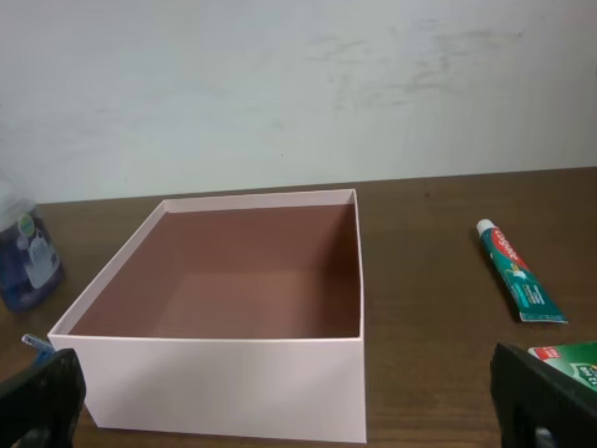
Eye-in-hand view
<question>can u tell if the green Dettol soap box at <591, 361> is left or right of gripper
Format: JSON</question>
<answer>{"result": "right"}</answer>
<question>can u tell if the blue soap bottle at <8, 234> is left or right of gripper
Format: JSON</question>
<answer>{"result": "left"}</answer>
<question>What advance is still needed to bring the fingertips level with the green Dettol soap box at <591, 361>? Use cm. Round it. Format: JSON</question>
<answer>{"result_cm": 12}</answer>
